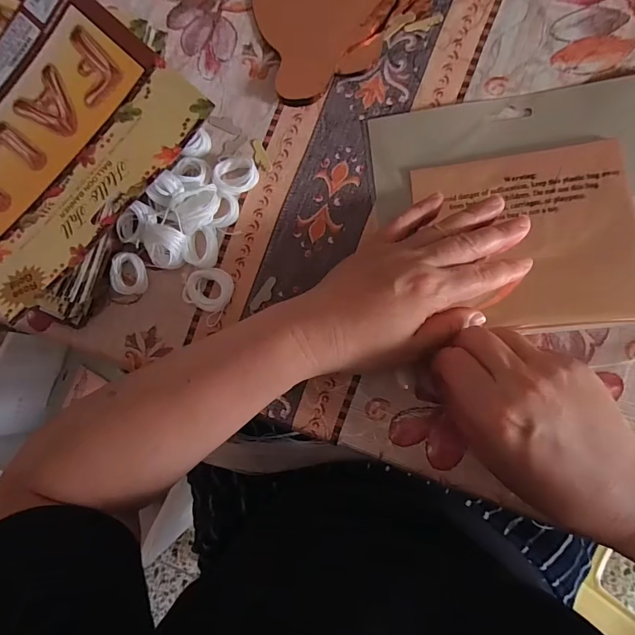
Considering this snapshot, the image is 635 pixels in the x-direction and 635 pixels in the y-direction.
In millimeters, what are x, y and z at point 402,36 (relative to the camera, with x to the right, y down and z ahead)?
(63, -207, 294)

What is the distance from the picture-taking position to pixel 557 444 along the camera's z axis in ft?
0.633

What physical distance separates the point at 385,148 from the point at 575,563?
1.458ft

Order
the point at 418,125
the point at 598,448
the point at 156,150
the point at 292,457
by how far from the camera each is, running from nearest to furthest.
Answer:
the point at 598,448 < the point at 156,150 < the point at 418,125 < the point at 292,457

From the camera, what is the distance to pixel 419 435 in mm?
262

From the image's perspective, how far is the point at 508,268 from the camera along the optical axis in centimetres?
24.9

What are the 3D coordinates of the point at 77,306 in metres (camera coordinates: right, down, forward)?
(-0.176, -0.008, 0.282)

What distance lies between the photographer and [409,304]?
8.91 inches

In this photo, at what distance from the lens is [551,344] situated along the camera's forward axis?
0.860 feet

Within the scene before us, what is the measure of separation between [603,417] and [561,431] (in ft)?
0.085

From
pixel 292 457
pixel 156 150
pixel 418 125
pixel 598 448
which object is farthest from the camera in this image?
pixel 292 457

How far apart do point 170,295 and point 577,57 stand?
1.093ft

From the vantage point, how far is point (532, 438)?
0.635 ft

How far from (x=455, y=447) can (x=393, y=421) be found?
4.3cm

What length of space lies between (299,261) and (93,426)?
17.3cm

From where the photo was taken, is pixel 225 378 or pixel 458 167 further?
pixel 458 167

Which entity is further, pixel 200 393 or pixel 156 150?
pixel 156 150

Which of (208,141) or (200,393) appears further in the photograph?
(208,141)

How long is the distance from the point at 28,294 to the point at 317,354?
0.641 feet

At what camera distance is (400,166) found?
283 millimetres

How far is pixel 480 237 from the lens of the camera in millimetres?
249

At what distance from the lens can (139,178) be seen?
0.847ft

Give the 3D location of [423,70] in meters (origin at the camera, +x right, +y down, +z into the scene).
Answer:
(0.077, -0.180, 0.291)
